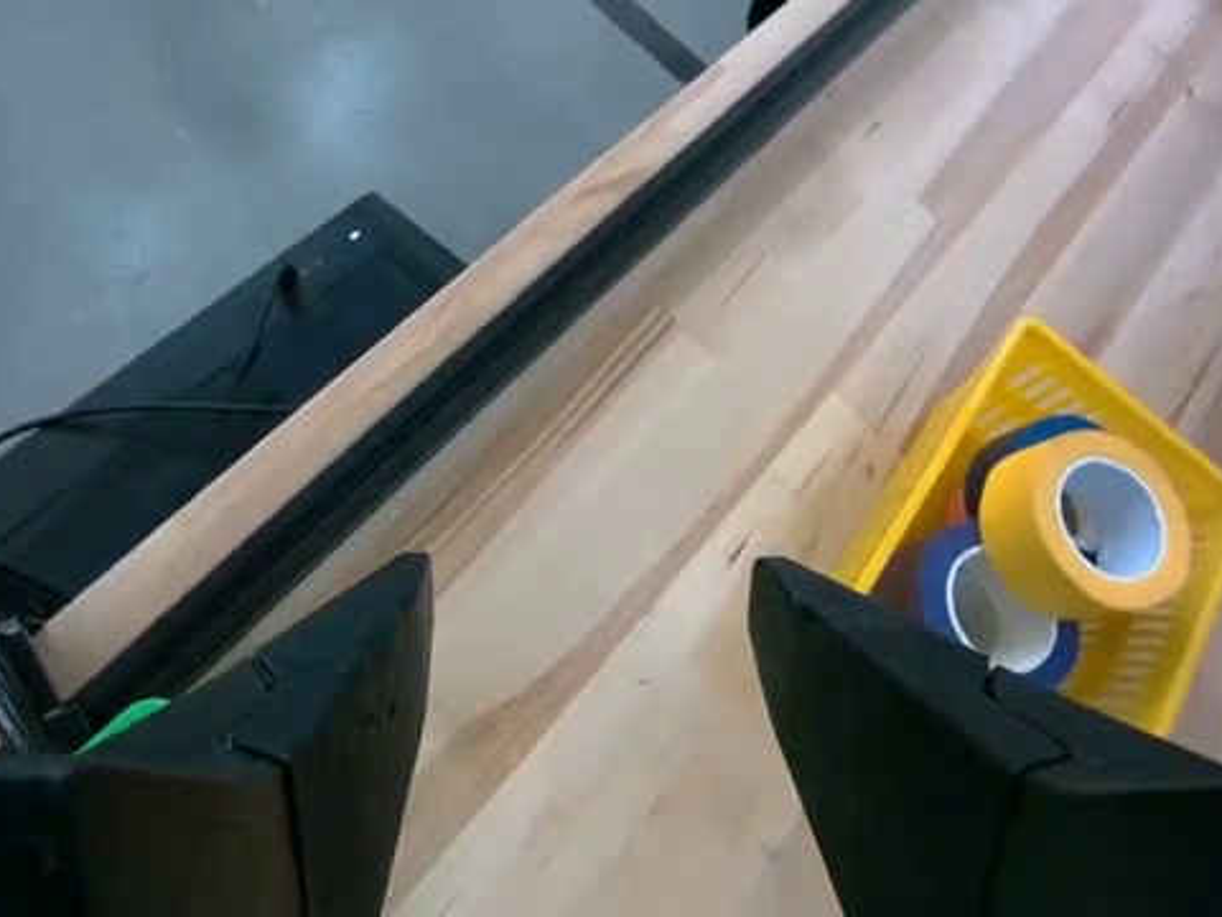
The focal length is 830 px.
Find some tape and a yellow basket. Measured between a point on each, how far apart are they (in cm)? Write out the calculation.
Tape: pixel (1080, 472), depth: about 27.1 cm
Yellow basket: pixel (1034, 380), depth: about 31.6 cm
Offset across the image: about 3.7 cm
Depth offset = 31.6 - 27.1 = 4.5 cm
Total distance = sqrt(offset across the image^2 + depth offset^2) = sqrt(3.7^2 + 4.5^2) = 5.8 cm
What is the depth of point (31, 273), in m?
1.162
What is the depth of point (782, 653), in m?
0.096
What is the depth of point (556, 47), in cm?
149.0
